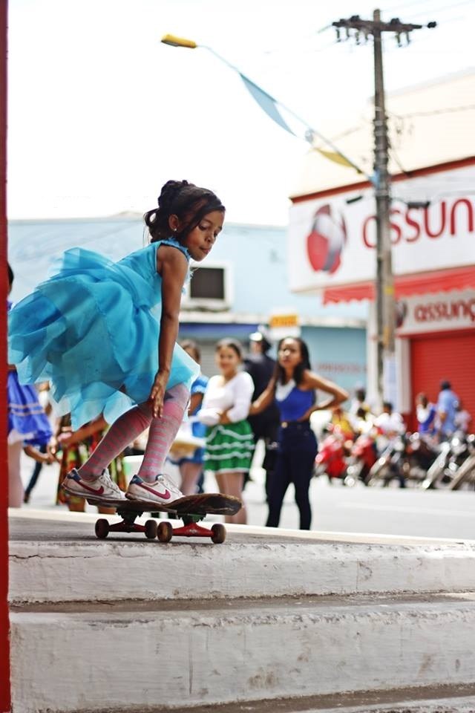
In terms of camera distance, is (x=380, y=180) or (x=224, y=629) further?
(x=380, y=180)

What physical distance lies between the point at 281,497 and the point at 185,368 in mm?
4554

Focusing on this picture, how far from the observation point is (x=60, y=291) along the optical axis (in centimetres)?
537

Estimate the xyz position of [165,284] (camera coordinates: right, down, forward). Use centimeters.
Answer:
(-29, -30, 550)

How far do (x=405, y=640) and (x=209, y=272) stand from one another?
128ft

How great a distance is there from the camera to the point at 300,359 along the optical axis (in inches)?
393

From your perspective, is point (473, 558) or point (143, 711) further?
point (473, 558)

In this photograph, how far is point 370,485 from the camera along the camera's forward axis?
2202 centimetres

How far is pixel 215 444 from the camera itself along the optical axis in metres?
10.1

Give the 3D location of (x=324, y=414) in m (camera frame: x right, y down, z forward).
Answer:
(2.19, 1.46, 33.56)

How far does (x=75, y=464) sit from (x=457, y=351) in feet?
65.2

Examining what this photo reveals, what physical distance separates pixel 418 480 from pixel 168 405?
16.5m

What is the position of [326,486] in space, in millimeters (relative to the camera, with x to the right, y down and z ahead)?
(1438, 2112, 21719)

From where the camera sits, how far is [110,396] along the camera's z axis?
5.59m

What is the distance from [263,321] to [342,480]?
2051 cm

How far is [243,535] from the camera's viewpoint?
6.08 meters

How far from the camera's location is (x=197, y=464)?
10945 mm

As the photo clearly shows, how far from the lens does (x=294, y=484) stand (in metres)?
9.94

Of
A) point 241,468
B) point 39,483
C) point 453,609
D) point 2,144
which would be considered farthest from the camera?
point 39,483

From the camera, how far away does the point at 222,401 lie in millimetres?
10078

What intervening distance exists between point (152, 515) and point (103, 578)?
411 cm

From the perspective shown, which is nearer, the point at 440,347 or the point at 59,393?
the point at 59,393

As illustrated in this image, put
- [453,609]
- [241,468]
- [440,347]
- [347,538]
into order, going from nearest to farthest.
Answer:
[453,609] < [347,538] < [241,468] < [440,347]
